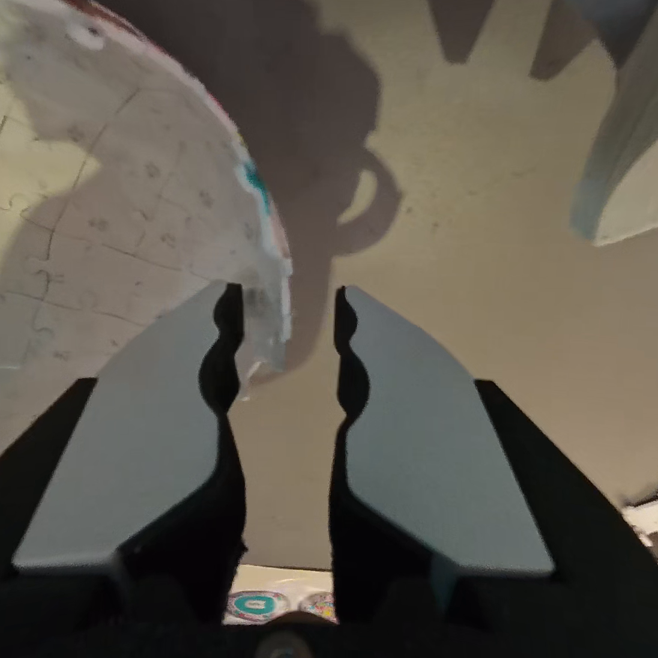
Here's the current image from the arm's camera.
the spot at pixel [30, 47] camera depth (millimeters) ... 96
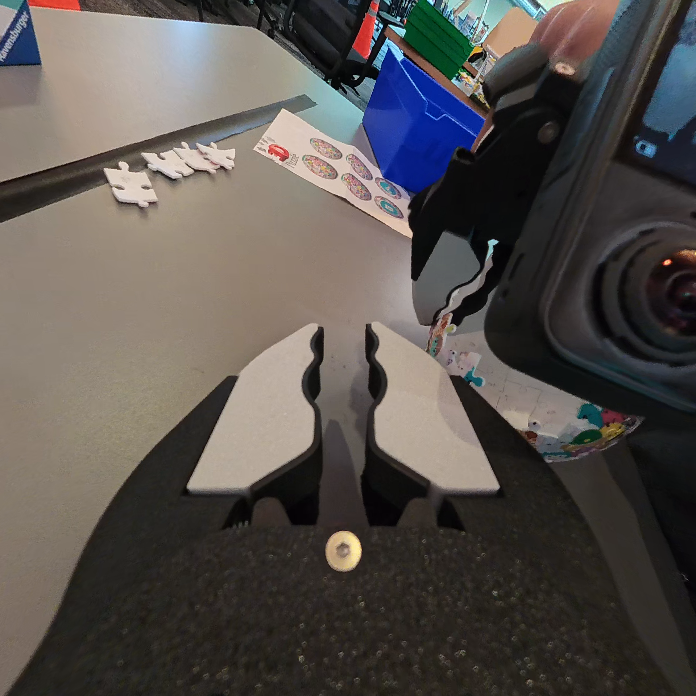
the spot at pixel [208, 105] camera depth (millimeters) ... 306
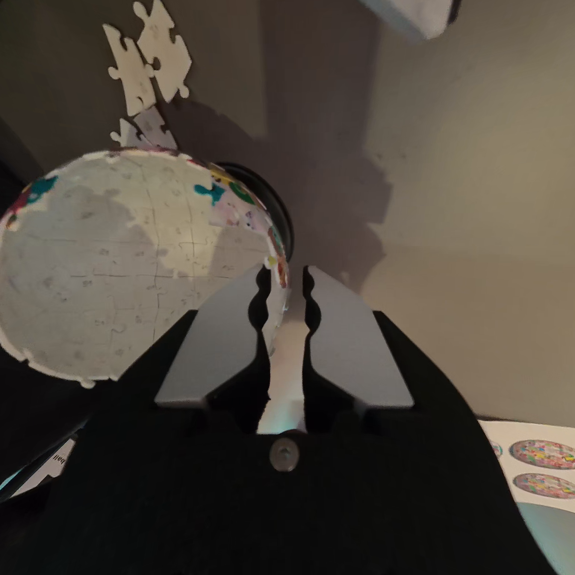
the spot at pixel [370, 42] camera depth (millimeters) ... 97
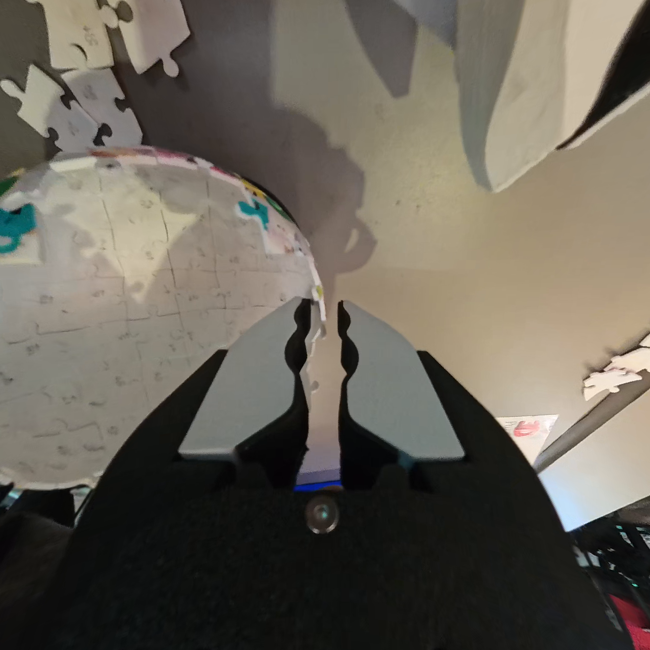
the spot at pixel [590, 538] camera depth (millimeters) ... 2195
